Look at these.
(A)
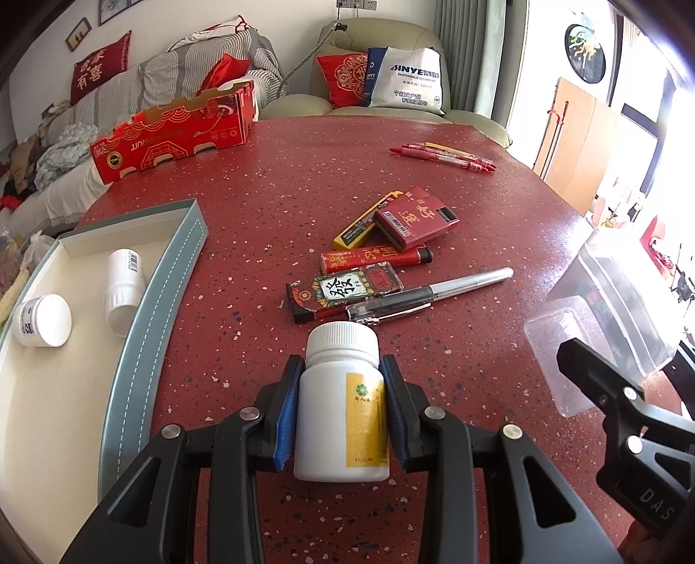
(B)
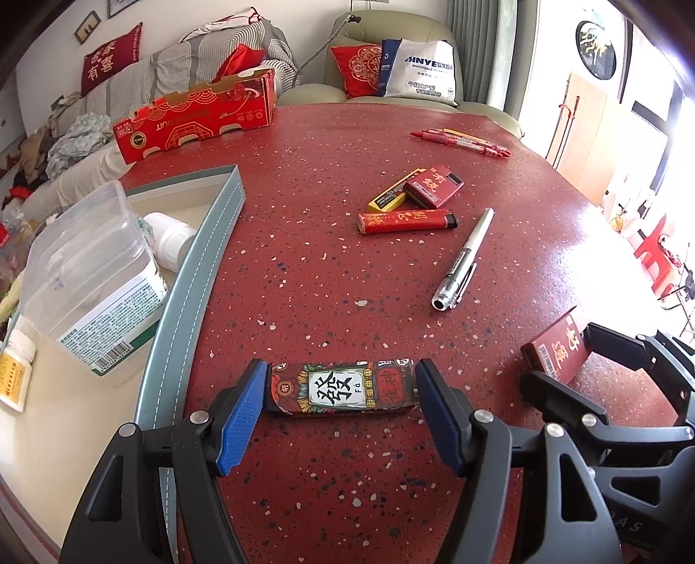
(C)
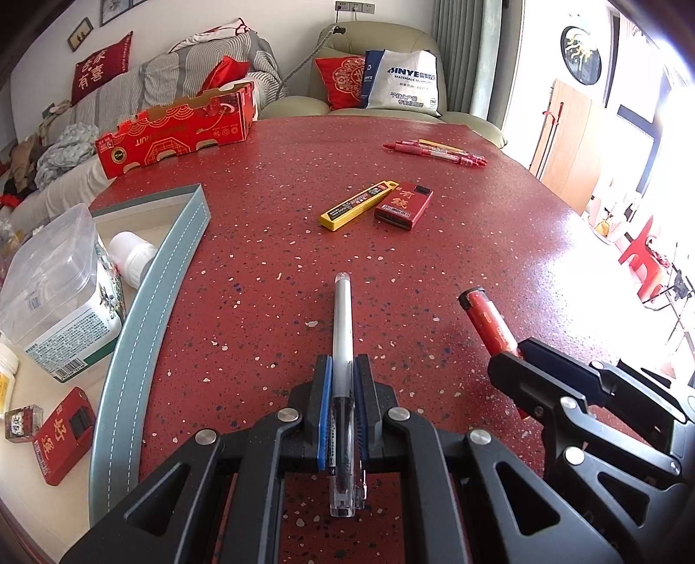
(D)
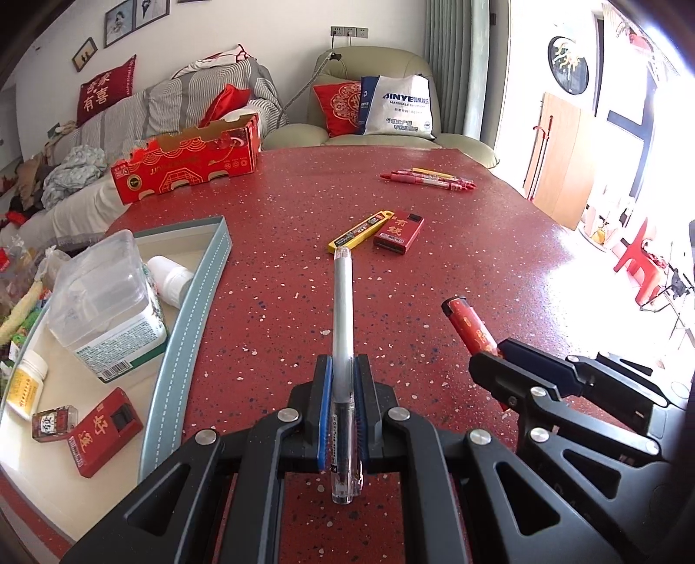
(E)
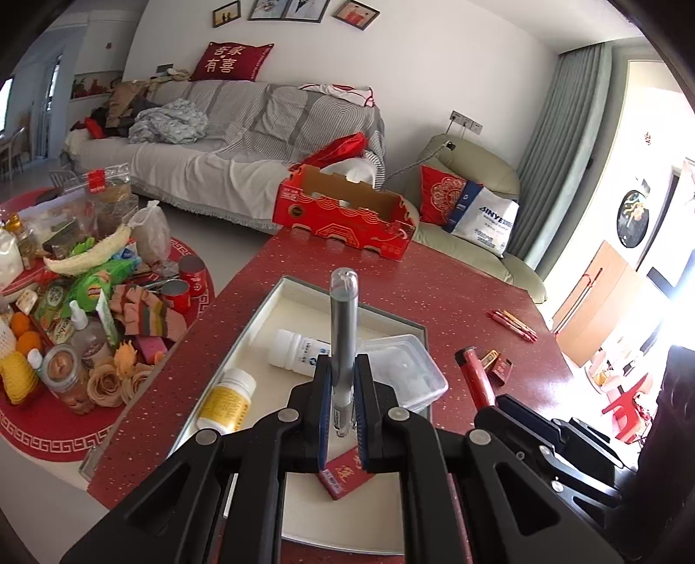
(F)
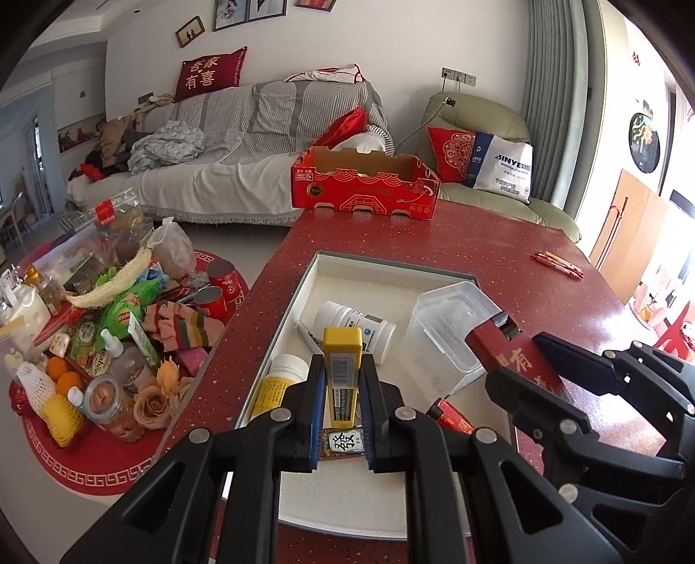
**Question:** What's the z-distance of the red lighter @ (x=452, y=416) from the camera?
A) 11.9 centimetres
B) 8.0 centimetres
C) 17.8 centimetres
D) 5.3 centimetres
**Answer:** C) 17.8 centimetres

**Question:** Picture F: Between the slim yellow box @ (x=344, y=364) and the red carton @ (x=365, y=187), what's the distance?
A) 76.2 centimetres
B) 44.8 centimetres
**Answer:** B) 44.8 centimetres

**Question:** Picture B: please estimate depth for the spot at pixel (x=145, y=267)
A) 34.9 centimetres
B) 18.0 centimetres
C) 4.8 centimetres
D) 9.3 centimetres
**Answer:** D) 9.3 centimetres

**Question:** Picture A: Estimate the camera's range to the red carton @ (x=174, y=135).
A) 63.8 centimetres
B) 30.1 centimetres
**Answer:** B) 30.1 centimetres

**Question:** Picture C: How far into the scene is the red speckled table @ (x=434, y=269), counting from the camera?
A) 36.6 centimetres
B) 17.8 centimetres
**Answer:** B) 17.8 centimetres

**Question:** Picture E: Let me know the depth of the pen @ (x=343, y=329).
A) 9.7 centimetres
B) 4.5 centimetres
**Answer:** A) 9.7 centimetres

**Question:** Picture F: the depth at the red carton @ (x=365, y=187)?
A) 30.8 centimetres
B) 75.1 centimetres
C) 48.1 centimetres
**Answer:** C) 48.1 centimetres

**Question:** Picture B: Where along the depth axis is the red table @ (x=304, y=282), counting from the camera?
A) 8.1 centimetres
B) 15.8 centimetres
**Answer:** B) 15.8 centimetres

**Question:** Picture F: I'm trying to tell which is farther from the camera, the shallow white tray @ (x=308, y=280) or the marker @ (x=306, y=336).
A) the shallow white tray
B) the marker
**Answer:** A) the shallow white tray

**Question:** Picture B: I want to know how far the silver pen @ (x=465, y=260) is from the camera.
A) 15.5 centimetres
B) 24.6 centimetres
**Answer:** A) 15.5 centimetres

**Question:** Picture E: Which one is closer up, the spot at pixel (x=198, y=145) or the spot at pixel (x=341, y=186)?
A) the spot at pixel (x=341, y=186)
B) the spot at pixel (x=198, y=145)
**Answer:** A) the spot at pixel (x=341, y=186)

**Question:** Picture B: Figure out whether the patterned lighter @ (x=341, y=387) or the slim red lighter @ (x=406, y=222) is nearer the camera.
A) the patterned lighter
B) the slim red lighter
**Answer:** A) the patterned lighter

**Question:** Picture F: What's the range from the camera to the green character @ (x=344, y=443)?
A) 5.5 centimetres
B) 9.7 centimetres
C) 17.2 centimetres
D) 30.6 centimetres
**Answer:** C) 17.2 centimetres

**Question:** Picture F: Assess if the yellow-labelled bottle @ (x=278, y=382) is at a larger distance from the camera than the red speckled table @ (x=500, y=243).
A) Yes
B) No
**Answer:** B) No

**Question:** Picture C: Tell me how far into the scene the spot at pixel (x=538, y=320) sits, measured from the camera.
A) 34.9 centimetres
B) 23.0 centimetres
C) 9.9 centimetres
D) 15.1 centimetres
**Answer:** D) 15.1 centimetres

